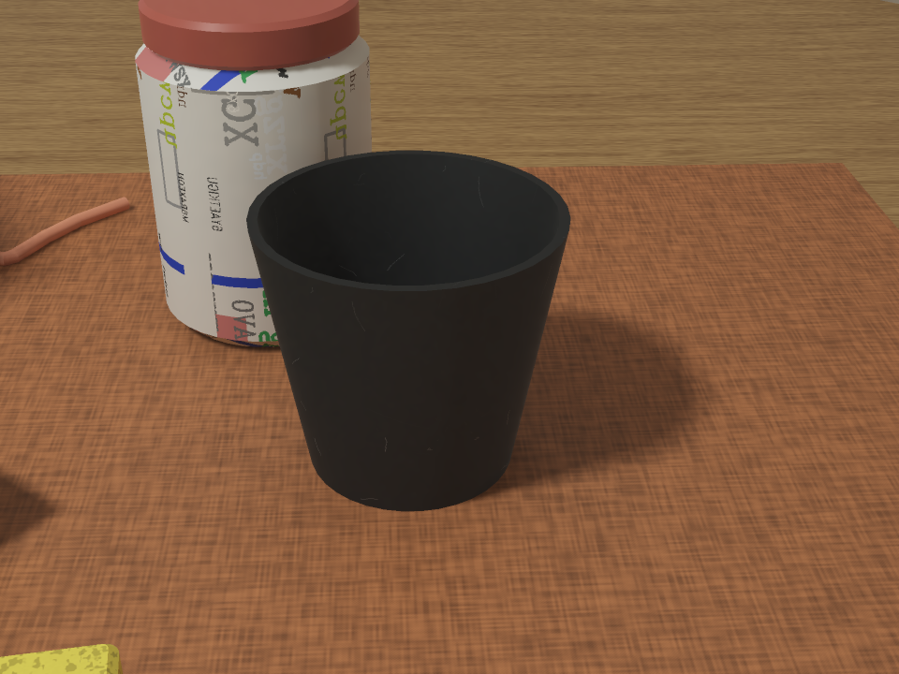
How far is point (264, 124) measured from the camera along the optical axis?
386 millimetres

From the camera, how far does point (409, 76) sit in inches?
105.25

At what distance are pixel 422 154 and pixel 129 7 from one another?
9.677ft

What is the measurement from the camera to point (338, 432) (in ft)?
1.127

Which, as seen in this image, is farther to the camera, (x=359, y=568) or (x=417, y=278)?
(x=417, y=278)

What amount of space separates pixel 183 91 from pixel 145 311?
105 mm

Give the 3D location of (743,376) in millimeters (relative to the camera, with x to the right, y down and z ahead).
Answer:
(103, 14, 422)

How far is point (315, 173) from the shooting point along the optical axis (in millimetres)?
368

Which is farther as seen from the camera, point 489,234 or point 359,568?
point 489,234

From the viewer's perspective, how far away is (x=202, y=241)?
411mm

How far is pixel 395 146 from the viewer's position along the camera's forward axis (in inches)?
91.63

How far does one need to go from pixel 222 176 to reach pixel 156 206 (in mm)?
41

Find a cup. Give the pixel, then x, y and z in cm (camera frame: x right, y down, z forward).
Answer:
(409, 354), at (-1.0, 0.5, 31.7)

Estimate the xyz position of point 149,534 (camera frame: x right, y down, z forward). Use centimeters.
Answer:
(-8.7, 5.7, 34.8)

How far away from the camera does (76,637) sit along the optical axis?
31.3 centimetres

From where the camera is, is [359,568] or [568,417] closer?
[359,568]

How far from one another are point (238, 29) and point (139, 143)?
204.5 centimetres

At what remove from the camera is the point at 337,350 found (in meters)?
0.321
